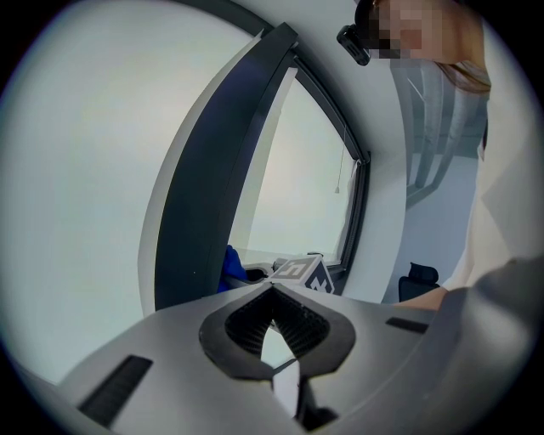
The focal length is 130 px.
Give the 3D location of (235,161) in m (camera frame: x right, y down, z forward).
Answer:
(-0.064, -0.104, 0.216)

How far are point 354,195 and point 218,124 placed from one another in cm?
89.1

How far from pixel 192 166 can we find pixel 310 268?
208 millimetres

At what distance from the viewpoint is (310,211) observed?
528mm

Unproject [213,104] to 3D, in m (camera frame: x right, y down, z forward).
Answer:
(-0.090, -0.179, 0.152)

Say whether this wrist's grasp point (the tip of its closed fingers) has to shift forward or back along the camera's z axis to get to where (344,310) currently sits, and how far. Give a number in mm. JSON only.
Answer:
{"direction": "back", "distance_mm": 51}

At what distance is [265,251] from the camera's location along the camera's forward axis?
406 mm

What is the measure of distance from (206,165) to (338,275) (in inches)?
35.64

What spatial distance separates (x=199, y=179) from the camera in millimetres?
165

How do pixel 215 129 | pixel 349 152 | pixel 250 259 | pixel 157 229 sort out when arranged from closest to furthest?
pixel 157 229, pixel 215 129, pixel 250 259, pixel 349 152

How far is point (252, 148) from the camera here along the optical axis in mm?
236

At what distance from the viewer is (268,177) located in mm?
369

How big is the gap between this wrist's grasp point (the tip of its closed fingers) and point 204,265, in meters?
0.138

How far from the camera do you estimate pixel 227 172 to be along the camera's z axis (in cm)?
19.1

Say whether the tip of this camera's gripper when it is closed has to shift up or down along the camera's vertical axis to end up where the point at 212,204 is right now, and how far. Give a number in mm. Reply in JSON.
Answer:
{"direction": "up", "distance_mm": 75}

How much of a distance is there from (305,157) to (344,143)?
43.8 cm

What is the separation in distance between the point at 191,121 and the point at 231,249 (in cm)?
24.5

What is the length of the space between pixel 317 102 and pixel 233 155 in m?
0.599

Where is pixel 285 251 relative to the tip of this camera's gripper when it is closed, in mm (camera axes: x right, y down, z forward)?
(43, 70, 355)

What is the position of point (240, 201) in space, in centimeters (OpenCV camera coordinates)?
(-8.0, -4.3, 32.2)

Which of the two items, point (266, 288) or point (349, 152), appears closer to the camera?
point (266, 288)

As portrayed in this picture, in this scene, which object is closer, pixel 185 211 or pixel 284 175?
pixel 185 211

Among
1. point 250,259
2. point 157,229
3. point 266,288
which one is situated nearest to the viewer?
point 266,288

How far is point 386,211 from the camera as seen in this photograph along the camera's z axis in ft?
2.145

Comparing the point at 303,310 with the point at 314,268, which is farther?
the point at 314,268

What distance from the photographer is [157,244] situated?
13.6cm

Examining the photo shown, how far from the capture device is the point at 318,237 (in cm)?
60.0
